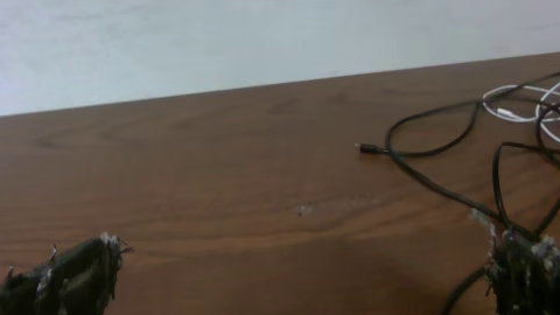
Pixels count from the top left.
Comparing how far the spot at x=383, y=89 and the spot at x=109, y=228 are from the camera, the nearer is the spot at x=109, y=228.
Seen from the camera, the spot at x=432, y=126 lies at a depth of 45.2 centimetres.
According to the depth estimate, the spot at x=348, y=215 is 34.8 centimetres from the camera.
